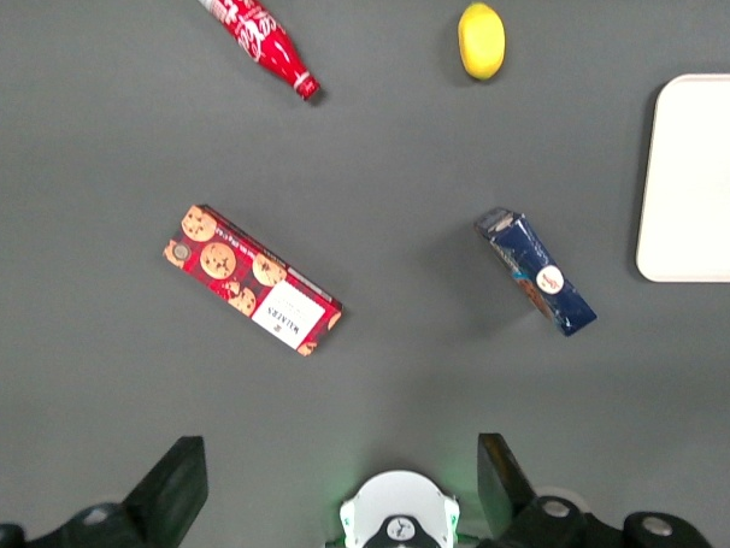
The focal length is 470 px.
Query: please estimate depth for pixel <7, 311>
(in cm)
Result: 61.7 cm
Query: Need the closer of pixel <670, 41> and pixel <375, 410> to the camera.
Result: pixel <670, 41>
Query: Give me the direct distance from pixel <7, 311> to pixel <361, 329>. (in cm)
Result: 46.7 cm
